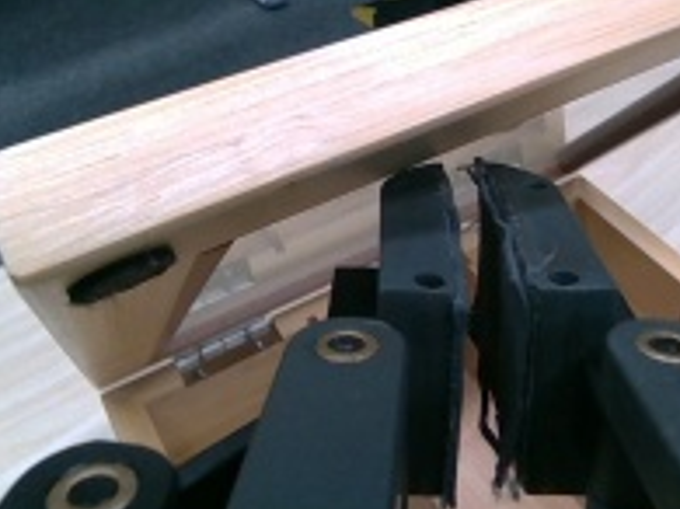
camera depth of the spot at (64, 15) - 1915mm
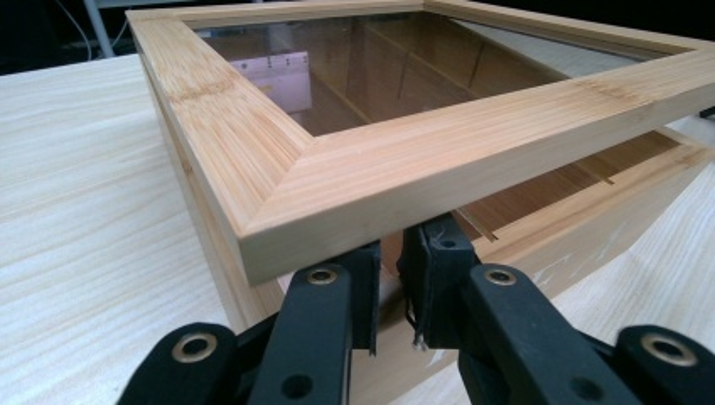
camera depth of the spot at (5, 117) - 273mm
